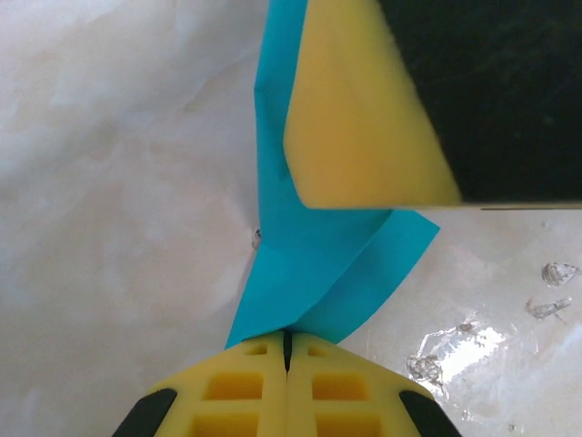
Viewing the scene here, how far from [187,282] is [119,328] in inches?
0.87

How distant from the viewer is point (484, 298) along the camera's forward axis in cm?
9.9

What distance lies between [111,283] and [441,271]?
0.300ft

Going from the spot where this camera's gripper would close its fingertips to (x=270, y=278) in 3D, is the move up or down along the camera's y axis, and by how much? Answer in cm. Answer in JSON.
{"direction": "up", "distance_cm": 1.9}

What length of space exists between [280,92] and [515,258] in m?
0.080

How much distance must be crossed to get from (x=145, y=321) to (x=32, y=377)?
0.109ft

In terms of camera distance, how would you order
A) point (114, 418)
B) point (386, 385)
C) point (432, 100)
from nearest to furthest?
point (432, 100)
point (386, 385)
point (114, 418)

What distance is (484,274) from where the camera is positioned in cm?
10.0

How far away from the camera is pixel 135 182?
101 millimetres

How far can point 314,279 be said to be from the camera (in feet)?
0.303

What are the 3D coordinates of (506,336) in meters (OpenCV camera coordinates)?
(0.061, 0.032, 0.098)

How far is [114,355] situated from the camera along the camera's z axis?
9.6cm

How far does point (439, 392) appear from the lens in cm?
9.6

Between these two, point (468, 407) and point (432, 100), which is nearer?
point (432, 100)

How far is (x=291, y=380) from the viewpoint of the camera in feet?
0.220

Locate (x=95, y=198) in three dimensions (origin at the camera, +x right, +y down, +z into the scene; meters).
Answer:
(-0.054, -0.007, 0.101)

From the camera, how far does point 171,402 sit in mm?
60

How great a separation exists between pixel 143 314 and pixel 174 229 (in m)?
0.024

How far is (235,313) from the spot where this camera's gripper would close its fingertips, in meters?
0.018

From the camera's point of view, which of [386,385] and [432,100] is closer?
[432,100]

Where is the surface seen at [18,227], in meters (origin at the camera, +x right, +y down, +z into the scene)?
(-0.075, 0.002, 0.099)

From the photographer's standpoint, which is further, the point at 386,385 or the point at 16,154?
the point at 16,154

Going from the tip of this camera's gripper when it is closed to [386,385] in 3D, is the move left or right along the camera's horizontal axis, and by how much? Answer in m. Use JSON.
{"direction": "right", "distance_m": 0.018}

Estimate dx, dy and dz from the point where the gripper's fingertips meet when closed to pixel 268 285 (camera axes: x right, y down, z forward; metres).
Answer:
(-0.005, -0.017, 0.002)

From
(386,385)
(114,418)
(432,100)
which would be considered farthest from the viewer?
(114,418)

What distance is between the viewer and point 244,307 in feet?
0.317
